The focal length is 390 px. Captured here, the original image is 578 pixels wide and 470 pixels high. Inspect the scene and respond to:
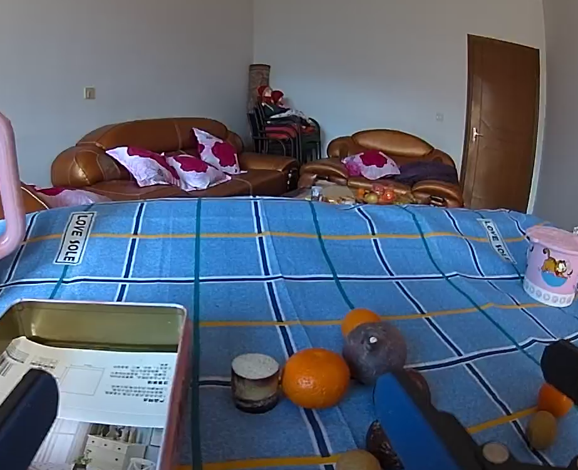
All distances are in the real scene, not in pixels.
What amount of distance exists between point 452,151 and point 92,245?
4203mm

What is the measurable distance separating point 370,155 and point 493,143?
1577mm

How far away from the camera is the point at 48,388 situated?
0.085 m

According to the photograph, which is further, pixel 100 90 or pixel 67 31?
pixel 100 90

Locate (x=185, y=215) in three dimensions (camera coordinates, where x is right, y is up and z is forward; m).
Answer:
(-0.134, 0.026, 0.483)

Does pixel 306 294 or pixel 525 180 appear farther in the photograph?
pixel 525 180

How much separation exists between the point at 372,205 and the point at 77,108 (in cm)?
254.5

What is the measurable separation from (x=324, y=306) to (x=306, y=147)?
387.6 centimetres

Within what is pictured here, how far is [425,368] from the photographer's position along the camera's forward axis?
296 millimetres

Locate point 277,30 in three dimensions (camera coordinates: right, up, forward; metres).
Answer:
(-0.045, 2.517, 4.256)

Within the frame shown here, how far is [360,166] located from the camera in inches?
136.26

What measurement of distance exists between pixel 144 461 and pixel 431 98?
14.441ft

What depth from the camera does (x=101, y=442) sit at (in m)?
0.186

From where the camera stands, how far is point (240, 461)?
0.193m

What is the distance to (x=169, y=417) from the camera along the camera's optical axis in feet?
0.551

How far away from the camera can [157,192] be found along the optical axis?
6.865 ft

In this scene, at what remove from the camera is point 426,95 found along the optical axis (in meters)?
3.894

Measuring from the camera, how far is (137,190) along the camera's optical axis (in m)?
2.066

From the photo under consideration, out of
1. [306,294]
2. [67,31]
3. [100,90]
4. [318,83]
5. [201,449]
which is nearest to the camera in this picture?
[201,449]

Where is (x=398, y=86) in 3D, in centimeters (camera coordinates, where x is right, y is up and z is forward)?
(128.1, 165.6, 397.0)

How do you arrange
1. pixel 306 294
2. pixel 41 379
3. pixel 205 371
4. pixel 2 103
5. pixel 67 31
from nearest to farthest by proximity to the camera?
pixel 41 379 < pixel 205 371 < pixel 306 294 < pixel 2 103 < pixel 67 31

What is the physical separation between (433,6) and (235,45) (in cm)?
235.6

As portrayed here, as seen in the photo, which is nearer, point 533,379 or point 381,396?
point 381,396
